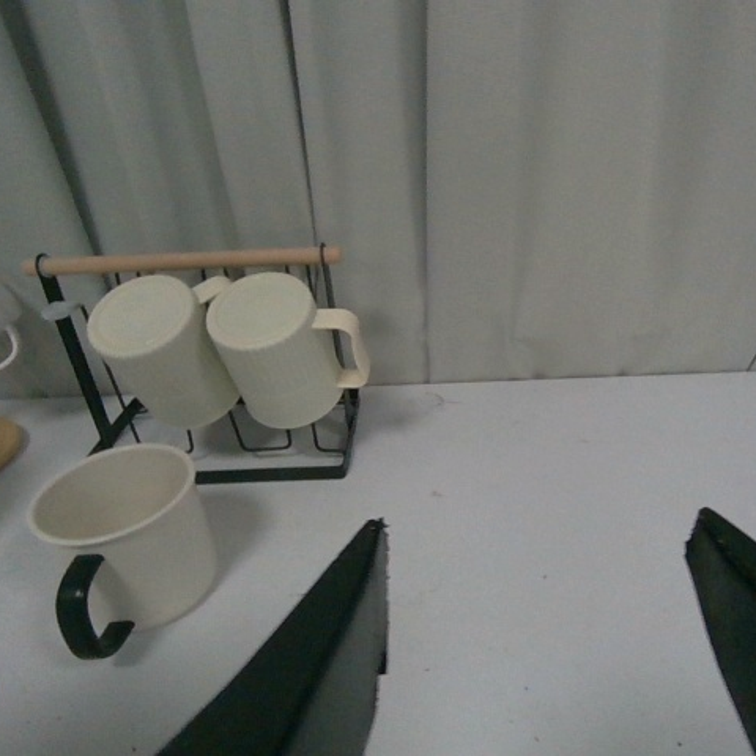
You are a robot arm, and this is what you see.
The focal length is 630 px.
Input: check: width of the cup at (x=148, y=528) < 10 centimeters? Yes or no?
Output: yes
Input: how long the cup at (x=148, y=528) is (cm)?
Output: 11.7 centimeters
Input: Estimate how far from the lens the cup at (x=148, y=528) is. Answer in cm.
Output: 35.5 centimeters
